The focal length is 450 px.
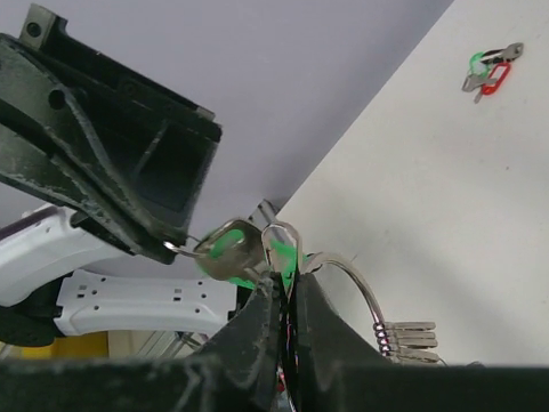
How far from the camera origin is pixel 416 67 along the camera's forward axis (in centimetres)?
68.9

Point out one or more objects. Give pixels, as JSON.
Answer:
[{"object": "ring", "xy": [363, 283]}]

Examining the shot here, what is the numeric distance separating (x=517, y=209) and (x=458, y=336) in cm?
14.9

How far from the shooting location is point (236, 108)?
2.397ft

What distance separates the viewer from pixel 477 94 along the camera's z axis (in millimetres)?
574

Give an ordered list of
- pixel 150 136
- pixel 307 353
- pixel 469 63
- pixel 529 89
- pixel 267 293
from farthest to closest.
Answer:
pixel 469 63, pixel 529 89, pixel 150 136, pixel 267 293, pixel 307 353

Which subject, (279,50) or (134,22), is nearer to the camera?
(134,22)

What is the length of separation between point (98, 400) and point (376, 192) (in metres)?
0.618

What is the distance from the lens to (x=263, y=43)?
2.265 ft

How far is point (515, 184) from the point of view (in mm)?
477

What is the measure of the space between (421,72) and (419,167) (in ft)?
0.568

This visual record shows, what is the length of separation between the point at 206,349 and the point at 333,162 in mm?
664

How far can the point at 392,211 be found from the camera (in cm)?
59.0

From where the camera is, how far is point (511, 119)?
51.8cm

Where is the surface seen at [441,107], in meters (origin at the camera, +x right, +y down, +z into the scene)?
(0.231, -0.136, 0.611)

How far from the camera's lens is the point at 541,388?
32 millimetres

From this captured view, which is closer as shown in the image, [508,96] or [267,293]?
[267,293]

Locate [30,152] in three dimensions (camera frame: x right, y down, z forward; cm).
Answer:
(-9.5, -2.1, 17.8)
